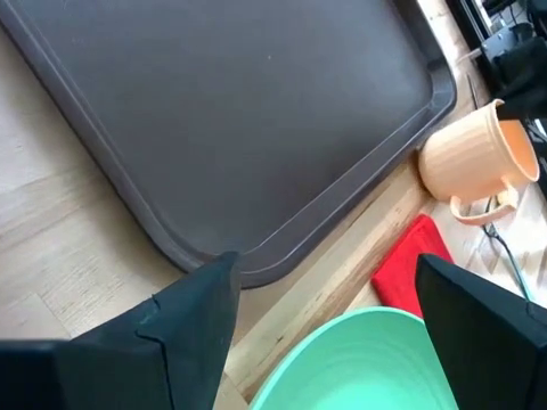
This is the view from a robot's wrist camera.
The distance from the fingertips to the green plate at pixel <364, 365> is 188 millimeters.
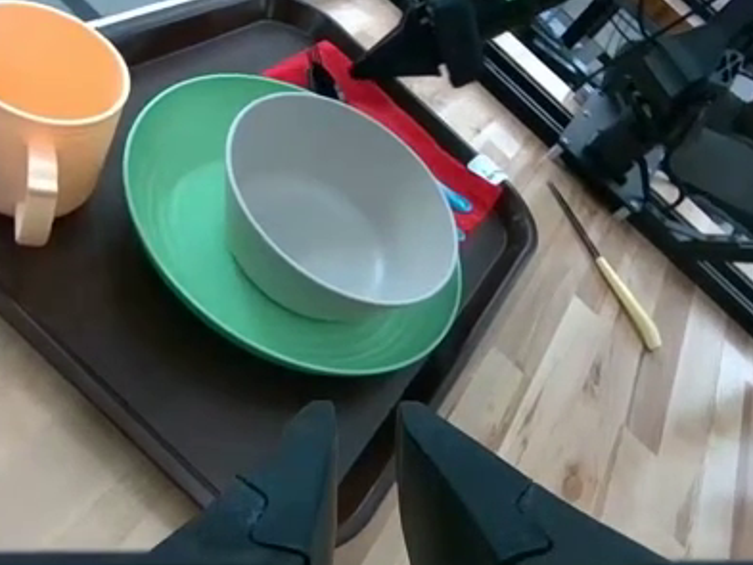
The distance from the fingertips to the tray at pixel <194, 399> is 263 millimeters.
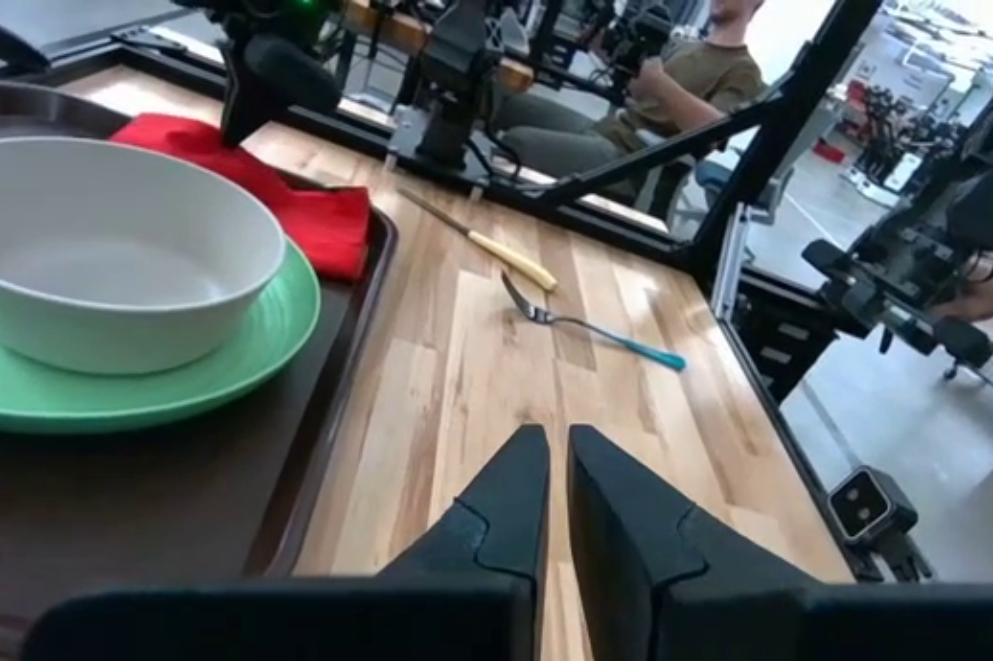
The distance from the fingertips to the white bowl at pixel <108, 251> is 386 millimeters.
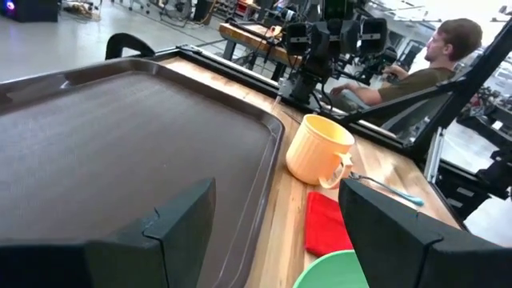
The distance from the fingertips to the tray at pixel <122, 131> is 315 millimeters.
